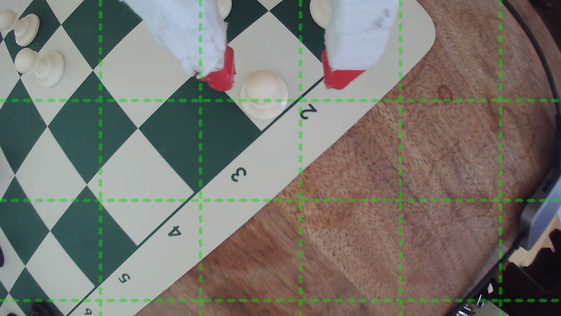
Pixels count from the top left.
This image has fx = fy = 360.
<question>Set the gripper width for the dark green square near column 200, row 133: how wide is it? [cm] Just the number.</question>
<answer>3.6</answer>
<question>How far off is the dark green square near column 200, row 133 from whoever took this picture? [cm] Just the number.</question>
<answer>14.2</answer>
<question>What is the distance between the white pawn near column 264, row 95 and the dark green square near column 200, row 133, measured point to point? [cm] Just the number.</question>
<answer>3.0</answer>
